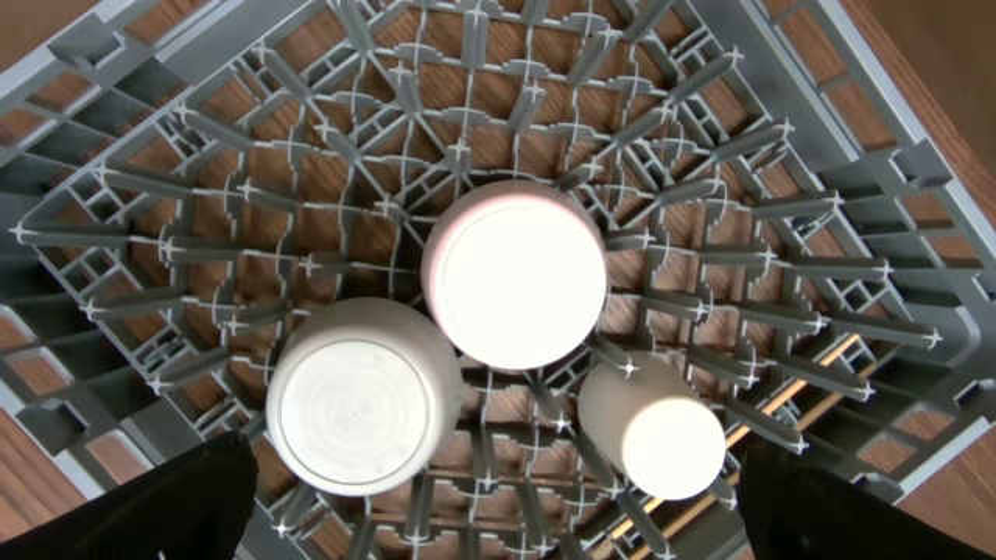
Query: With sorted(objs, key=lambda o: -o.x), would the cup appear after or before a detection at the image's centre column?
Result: Before.
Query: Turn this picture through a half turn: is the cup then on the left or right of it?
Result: Left.
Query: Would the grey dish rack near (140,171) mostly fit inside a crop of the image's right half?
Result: No.
